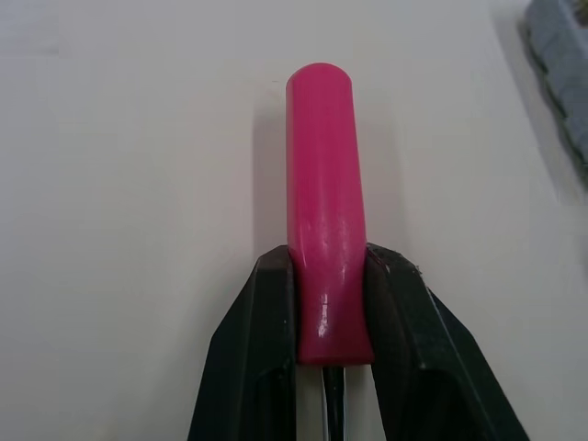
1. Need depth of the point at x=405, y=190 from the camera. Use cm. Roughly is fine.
12 cm
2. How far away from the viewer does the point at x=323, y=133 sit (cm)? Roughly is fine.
10 cm
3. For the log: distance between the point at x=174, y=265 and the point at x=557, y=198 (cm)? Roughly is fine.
13 cm
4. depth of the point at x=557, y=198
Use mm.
127 mm
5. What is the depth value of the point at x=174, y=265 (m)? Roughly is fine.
0.10 m
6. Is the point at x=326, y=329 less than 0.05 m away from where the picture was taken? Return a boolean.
false
